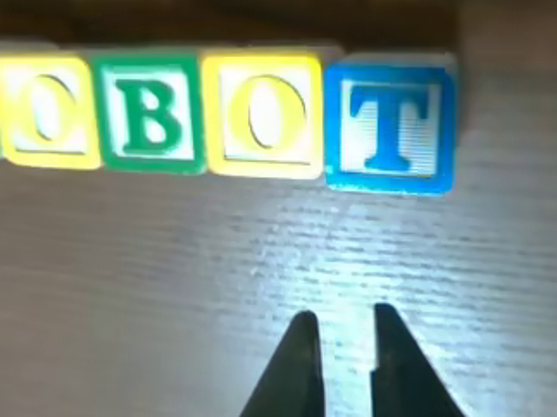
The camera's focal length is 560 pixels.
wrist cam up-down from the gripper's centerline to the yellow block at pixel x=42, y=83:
3 cm up
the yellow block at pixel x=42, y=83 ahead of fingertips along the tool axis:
7 cm
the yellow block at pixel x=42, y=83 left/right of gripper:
left
